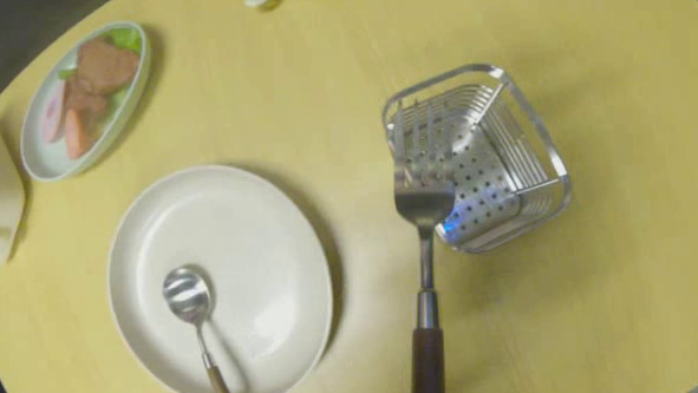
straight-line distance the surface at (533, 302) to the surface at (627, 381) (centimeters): 13.1
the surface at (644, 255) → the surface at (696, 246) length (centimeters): 6.5
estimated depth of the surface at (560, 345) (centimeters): 24.7
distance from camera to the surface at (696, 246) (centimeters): 24.1
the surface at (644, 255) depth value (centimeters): 24.9
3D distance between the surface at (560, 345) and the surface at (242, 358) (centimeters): 25.8
